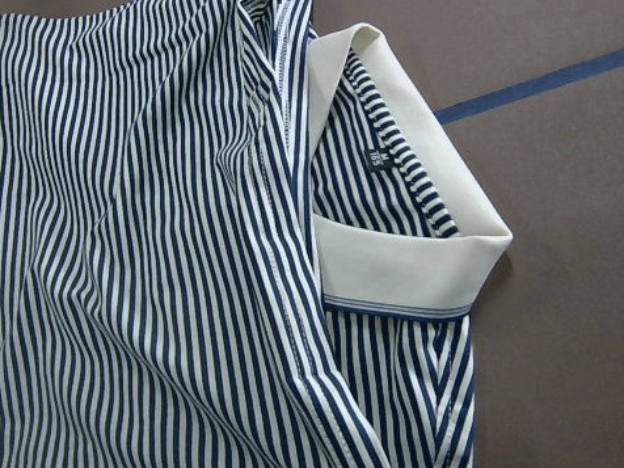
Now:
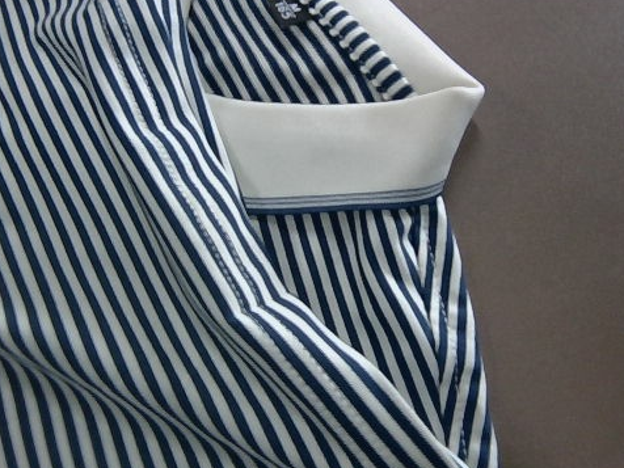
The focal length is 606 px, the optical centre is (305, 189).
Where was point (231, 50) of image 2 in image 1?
[337, 183]
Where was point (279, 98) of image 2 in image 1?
[365, 223]
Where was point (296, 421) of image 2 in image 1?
[322, 463]
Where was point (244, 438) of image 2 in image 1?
[288, 466]
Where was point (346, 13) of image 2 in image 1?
[419, 165]
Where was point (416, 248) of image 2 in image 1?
[438, 354]
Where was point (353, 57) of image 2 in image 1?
[418, 199]
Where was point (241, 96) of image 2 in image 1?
[338, 218]
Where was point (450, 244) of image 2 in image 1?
[466, 356]
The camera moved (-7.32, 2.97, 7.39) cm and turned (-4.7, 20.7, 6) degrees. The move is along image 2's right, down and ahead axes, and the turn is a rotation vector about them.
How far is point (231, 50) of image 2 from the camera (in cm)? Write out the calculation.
In image 1: (337, 183)
Lens distortion: small
Without the rotation = (337, 183) rotated by (4.7, -20.7, -6) degrees = (108, 140)
Disparity in x = 108 - 231 = -123 px
Pixels from centre = 108 - 305 = -197 px
Depth = (focal length * move right - pixels from centre * move ahead) / disparity = (606 * (-7.32) - (-197) * 7.39) / (-123) = (-4435.92 - (-1455.83)) / (-123) = -2980.09 / (-123) = 24.2 cm
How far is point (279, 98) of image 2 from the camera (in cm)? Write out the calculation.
In image 1: (365, 223)
Lens distortion: small
Without the rotation = (365, 223) rotated by (4.7, -20.7, -6) degrees = (143, 178)
Disparity in x = 143 - 279 = -136 px
Pixels from centre = 143 - 305 = -162 px
Depth = (focal length * move right - pixels from centre * move ahead) / disparity = (606 * (-7.32) - (-162) * 7.39) / (-136) = (-4435.92 - (-1197.18)) / (-136) = -3238.74 / (-136) = 23.8 cm
